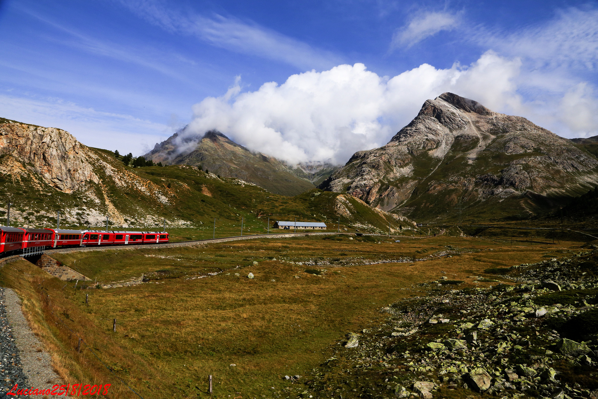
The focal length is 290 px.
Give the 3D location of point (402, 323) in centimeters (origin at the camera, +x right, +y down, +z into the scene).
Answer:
(1211, 1453, 3366)

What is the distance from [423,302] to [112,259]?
64.4 meters

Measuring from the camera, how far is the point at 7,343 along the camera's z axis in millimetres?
16719

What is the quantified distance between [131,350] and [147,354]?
1699 millimetres

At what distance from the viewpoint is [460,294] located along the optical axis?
4119cm

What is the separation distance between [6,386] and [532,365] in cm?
2843

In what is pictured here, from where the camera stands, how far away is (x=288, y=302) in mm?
45438

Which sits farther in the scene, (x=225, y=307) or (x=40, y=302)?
(x=225, y=307)

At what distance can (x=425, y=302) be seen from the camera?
4050 cm

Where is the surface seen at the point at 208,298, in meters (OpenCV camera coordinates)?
(-14.10, 15.49, 44.81)

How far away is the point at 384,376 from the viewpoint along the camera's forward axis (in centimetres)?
2083

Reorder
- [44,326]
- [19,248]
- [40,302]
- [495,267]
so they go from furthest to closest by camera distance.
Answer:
[495,267], [19,248], [40,302], [44,326]

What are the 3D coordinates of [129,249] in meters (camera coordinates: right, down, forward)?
(-44.38, 13.06, 74.88)

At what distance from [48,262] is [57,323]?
33.6m

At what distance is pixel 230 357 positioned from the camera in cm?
2766

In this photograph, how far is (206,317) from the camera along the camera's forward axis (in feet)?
121

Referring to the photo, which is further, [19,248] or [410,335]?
[19,248]

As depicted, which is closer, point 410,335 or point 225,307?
point 410,335

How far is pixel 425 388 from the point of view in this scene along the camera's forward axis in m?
17.9

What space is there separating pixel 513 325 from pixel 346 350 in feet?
47.4

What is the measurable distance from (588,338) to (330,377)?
1747 cm

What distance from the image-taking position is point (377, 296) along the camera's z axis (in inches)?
1945

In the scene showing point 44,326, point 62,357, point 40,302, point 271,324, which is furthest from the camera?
point 271,324
